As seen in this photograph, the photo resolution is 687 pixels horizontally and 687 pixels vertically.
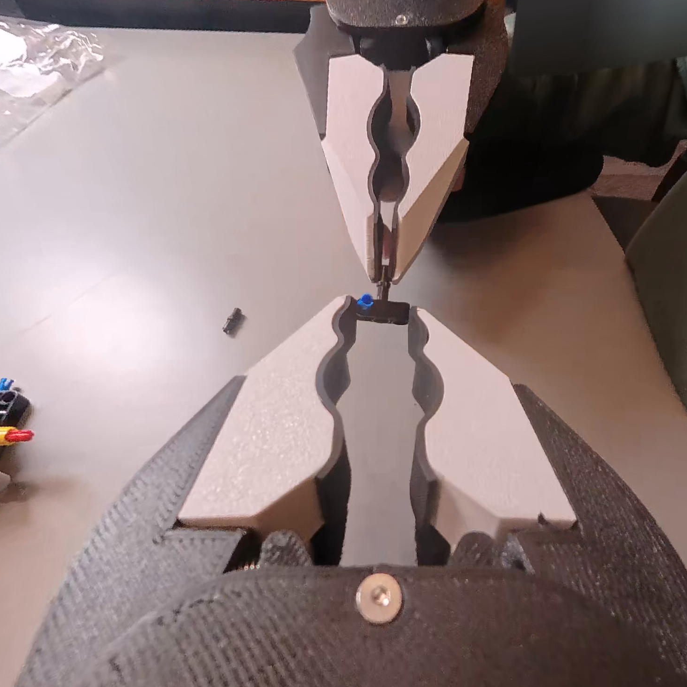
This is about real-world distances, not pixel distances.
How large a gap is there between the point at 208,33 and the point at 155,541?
2.074 ft

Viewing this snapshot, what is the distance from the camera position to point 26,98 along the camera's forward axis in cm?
38.0

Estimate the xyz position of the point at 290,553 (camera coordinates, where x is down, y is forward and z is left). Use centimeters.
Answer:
(3.2, 5.9, 0.8)

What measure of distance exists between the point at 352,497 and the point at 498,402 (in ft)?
0.344

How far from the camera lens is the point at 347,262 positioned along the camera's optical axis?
0.254m

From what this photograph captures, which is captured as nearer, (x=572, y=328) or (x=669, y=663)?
(x=669, y=663)

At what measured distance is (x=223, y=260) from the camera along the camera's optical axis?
26.0 cm

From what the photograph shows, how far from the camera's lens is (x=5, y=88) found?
381 mm

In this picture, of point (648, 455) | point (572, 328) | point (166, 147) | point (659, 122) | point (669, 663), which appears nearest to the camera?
point (669, 663)

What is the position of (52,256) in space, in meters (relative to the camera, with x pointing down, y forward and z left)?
(-0.057, 0.268, 0.187)

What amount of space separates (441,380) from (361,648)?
0.192ft

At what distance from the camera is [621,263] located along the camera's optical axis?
242mm

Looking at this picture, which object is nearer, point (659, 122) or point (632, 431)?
point (632, 431)

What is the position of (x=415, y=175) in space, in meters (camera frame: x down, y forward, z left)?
(-0.067, 0.147, -0.030)

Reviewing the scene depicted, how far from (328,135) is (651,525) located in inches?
6.55

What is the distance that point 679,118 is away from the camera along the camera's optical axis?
0.251 m

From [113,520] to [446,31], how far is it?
20.6cm

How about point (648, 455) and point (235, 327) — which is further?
point (235, 327)

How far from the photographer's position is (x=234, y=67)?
44.3 centimetres

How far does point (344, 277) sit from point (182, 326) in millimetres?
101

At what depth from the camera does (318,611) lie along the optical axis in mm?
50

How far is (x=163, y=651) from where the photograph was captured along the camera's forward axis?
48mm

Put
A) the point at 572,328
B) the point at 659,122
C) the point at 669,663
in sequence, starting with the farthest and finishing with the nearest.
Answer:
1. the point at 659,122
2. the point at 572,328
3. the point at 669,663
